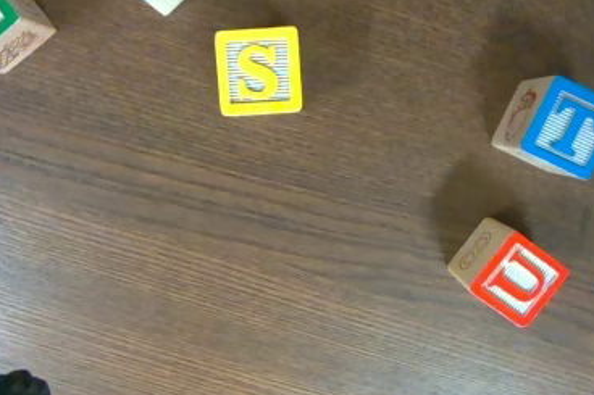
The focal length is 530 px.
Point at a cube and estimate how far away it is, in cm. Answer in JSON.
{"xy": [559, 123], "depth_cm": 19.5}
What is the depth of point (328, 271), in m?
0.236
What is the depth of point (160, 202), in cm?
23.0
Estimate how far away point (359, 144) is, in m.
0.226
